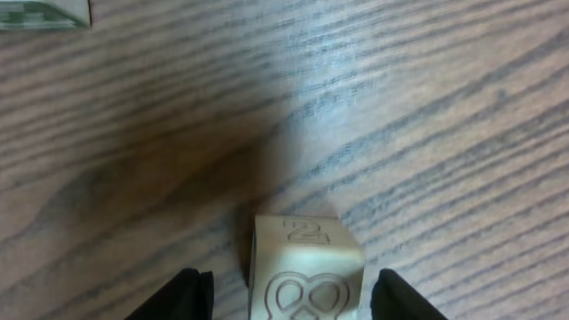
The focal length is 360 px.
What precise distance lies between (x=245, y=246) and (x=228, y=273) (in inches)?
0.46

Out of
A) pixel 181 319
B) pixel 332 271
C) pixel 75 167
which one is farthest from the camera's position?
pixel 75 167

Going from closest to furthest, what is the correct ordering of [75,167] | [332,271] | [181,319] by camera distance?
[181,319], [332,271], [75,167]

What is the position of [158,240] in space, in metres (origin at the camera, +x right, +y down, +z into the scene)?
(-0.044, 0.028, 0.123)

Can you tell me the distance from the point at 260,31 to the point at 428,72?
0.193ft

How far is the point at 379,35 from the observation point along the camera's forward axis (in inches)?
4.72

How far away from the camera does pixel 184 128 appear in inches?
4.68

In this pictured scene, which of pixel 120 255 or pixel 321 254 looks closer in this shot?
pixel 321 254

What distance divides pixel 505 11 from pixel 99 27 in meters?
0.136

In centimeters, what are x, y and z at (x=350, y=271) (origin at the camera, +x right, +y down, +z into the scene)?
(1.8, 3.0, 9.7)

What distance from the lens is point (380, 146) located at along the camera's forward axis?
4.92 inches

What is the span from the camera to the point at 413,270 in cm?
13.2

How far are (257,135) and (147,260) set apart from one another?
0.192 ft

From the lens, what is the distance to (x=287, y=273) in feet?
0.314

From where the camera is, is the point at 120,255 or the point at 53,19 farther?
the point at 120,255

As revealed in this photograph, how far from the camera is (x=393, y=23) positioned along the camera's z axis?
12.0cm

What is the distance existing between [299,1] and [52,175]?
10.1 centimetres

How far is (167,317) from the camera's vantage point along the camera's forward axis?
68 millimetres

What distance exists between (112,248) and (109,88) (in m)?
0.055

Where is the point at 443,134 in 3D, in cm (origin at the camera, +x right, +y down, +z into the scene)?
(5.6, -0.9, 12.6)

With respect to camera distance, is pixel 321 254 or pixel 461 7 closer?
pixel 321 254

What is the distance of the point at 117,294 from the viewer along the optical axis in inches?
4.90

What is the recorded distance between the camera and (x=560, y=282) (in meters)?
0.138
